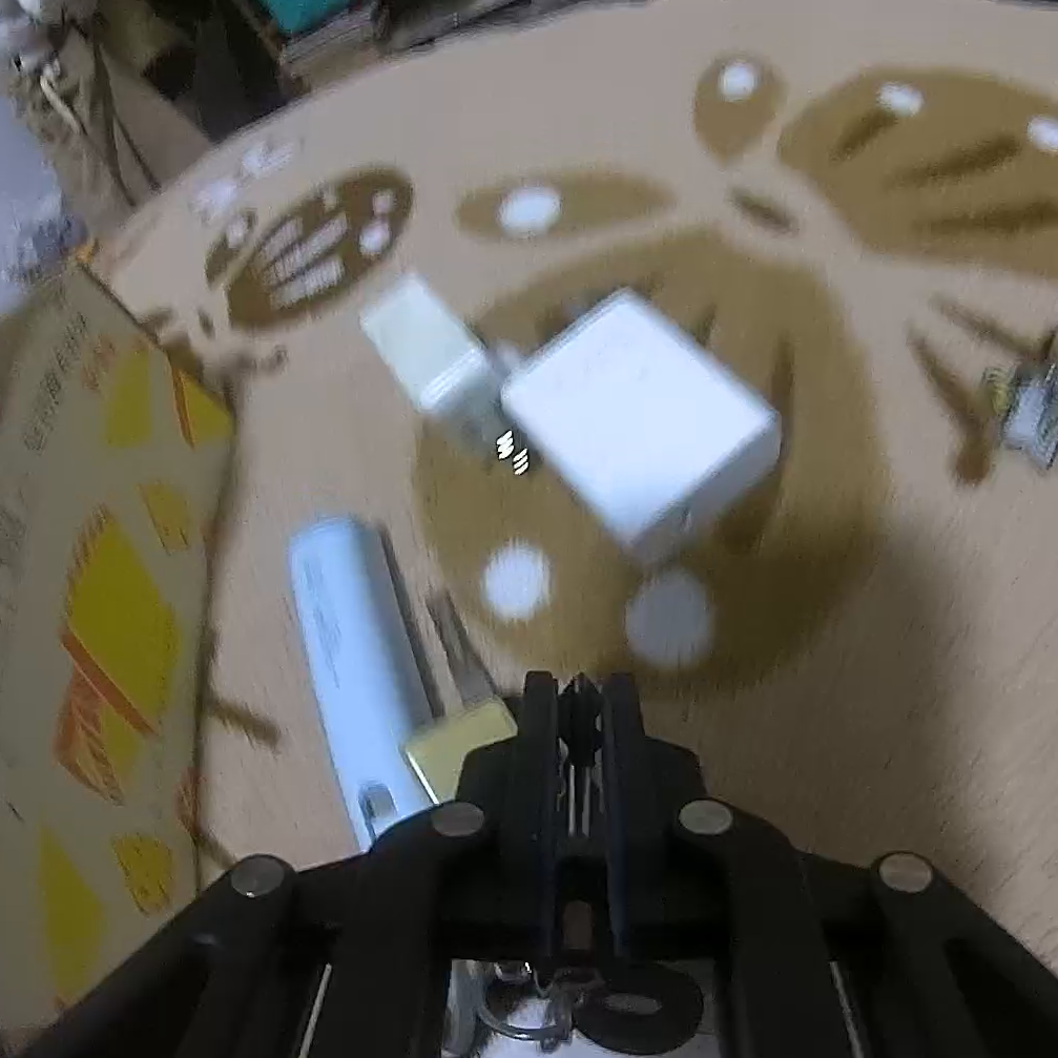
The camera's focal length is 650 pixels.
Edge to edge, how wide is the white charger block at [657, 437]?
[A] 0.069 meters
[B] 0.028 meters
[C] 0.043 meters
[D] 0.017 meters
[A]

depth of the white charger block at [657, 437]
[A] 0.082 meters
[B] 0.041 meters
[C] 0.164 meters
[C]

